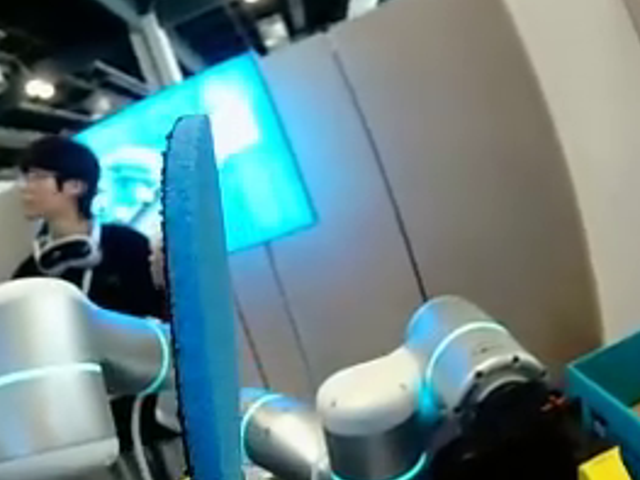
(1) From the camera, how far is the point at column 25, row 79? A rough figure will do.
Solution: 5.1 m
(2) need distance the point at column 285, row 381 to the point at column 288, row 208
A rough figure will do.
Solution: 0.8 m
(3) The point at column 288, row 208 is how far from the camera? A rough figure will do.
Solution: 1.7 m
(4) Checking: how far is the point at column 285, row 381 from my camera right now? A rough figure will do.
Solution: 2.1 m
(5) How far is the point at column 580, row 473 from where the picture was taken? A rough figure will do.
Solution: 0.2 m
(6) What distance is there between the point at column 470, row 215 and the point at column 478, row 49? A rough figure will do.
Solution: 0.6 m
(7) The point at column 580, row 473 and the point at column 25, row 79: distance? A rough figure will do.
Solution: 6.4 m
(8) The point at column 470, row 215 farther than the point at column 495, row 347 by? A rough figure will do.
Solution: 1.5 m
